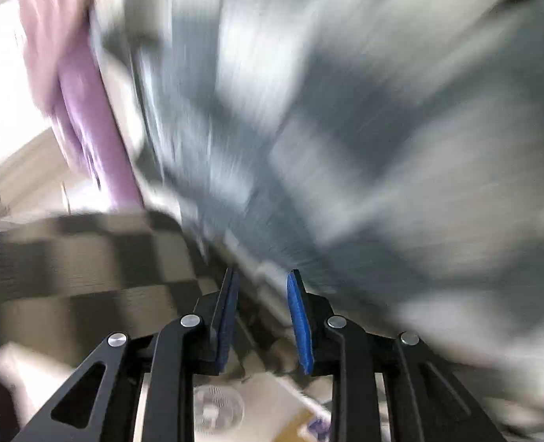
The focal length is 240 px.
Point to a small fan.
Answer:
[218, 408]

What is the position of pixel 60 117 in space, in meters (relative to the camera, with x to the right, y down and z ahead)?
(-0.652, -0.321, 0.495)

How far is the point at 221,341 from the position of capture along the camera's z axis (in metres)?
0.070

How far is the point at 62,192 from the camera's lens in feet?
6.937

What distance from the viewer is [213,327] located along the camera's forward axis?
0.075 metres

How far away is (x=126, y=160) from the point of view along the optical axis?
57.6 cm

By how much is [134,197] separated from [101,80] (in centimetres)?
40.6

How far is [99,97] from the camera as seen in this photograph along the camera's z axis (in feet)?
1.334

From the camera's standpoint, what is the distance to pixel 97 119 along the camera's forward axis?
17.72 inches

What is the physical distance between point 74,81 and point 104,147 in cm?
21.7

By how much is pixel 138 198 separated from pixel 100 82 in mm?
417

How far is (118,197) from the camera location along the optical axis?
2.362ft

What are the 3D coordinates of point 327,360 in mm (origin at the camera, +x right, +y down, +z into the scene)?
(17, 41, 63)

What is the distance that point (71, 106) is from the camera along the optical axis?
400 mm
